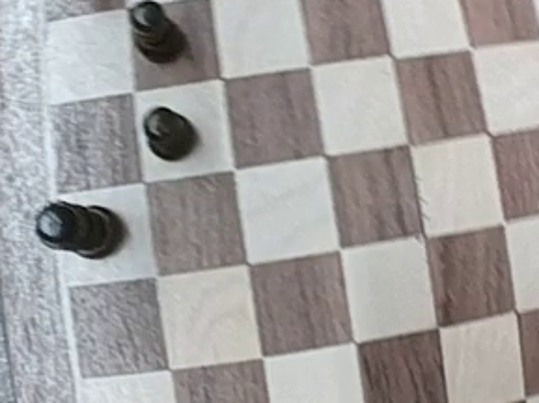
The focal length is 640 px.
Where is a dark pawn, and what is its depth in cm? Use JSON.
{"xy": [86, 232], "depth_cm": 16.8}
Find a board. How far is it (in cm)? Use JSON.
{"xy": [452, 228], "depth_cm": 20.4}
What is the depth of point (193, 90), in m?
0.211
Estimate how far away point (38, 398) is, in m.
0.193
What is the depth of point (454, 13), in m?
0.216
